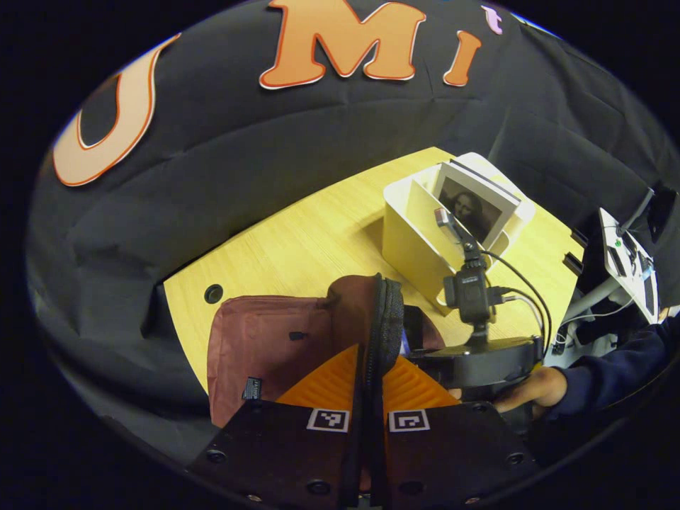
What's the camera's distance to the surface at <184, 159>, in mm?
312 mm.
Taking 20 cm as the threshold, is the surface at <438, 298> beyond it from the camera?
Yep.
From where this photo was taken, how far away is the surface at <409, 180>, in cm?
39.8 cm.
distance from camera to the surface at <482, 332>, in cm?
17.5 cm.
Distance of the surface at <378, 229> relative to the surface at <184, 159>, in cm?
48.0 cm.
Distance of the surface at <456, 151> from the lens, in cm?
85.6 cm.
